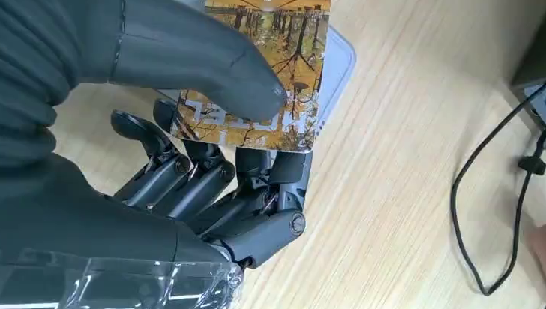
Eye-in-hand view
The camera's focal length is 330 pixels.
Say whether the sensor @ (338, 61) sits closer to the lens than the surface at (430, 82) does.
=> yes
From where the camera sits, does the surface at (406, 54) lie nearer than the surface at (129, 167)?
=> no
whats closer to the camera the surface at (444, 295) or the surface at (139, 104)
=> surface at (139, 104)
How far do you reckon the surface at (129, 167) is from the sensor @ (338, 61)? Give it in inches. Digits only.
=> 5.6
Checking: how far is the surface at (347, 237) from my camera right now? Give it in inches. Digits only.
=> 9.7
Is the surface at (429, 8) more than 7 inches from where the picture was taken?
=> yes
